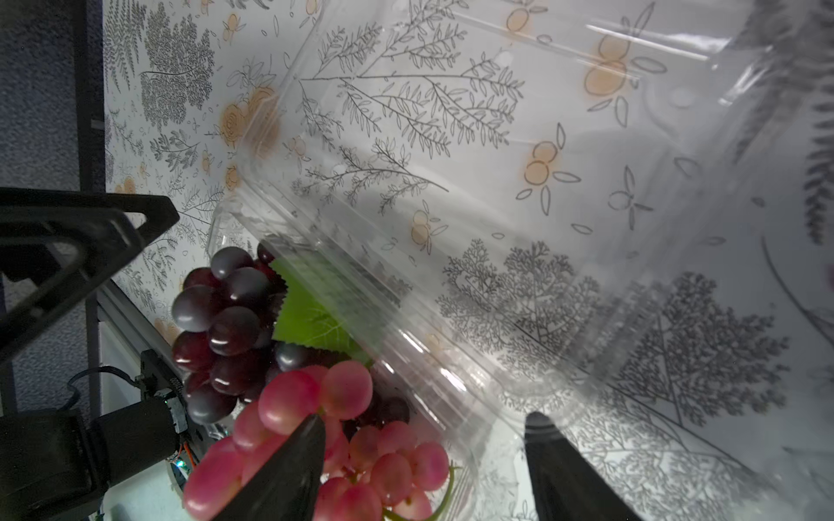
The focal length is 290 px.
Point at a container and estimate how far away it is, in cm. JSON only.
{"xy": [491, 159], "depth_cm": 12.9}
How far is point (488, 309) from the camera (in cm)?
13.6
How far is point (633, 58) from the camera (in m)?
0.10
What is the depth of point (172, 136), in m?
0.29
